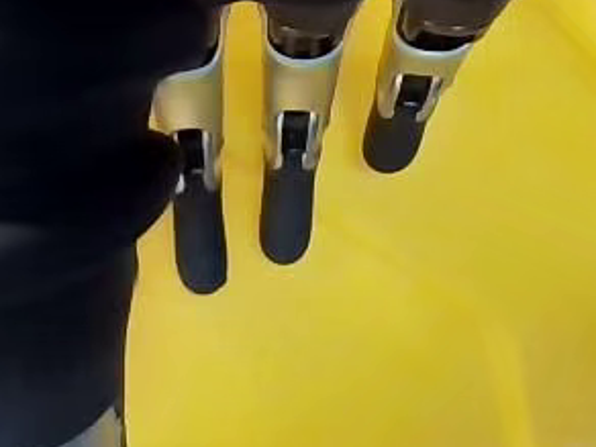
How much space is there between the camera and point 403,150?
6.05 inches

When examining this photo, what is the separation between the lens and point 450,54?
130 millimetres

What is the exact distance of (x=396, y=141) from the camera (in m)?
0.152

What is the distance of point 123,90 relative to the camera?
0.057m

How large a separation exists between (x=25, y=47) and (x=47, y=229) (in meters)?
0.015

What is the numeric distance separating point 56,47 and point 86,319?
1.02 inches

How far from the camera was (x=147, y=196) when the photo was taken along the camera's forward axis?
0.063 m

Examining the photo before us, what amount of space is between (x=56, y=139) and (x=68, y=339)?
20 millimetres

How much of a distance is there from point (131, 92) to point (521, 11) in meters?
0.122

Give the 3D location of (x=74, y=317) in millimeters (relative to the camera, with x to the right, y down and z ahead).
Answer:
(-22, 9, 58)

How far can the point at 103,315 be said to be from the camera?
2.44 inches

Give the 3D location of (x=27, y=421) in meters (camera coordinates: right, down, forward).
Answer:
(-0.027, 0.020, 0.058)

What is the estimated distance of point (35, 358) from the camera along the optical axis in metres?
0.056

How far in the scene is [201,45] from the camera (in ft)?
0.224

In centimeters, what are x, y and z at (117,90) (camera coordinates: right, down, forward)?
(-1.6, -1.2, 5.6)

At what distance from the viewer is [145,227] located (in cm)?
6.4
